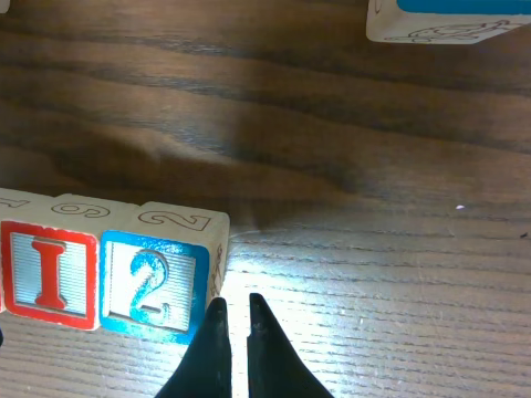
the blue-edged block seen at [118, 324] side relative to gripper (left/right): left
